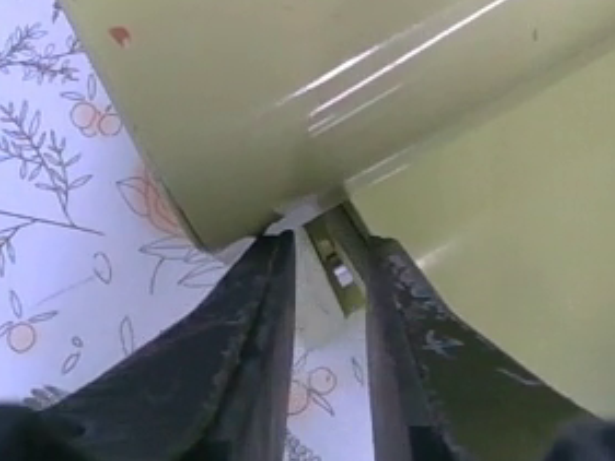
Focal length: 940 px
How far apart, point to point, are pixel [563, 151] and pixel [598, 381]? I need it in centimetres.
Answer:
5.2
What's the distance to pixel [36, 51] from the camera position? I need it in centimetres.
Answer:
33.4
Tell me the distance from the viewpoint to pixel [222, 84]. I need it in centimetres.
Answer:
12.5
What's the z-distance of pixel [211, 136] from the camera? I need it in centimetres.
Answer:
12.5
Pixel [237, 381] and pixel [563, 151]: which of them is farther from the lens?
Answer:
pixel [563, 151]
